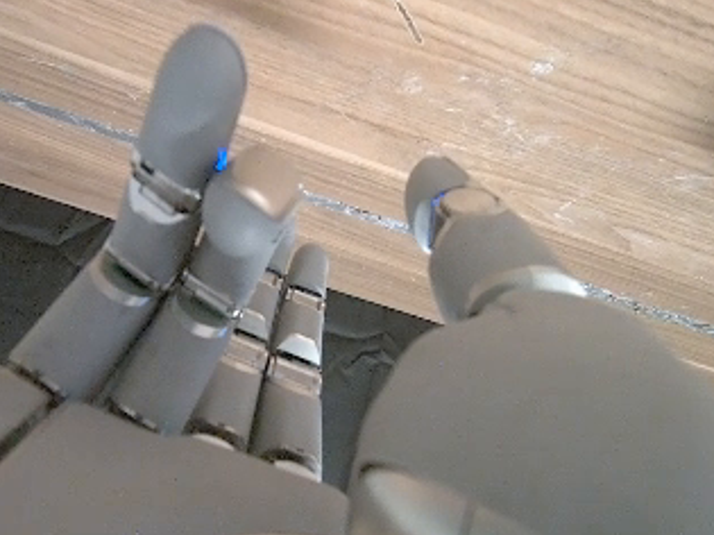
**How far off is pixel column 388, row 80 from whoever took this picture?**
Around 248 millimeters.

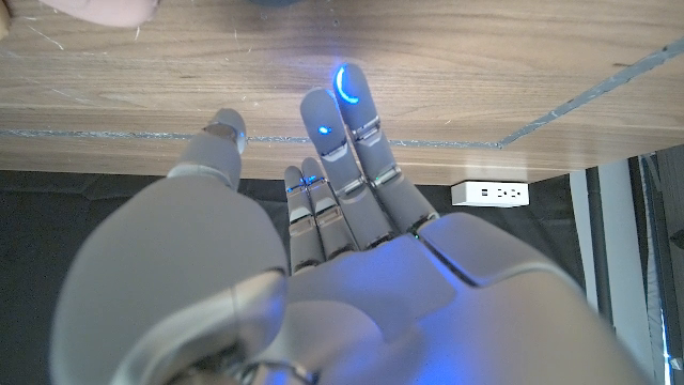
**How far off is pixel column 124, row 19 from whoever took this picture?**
Around 135 millimeters.

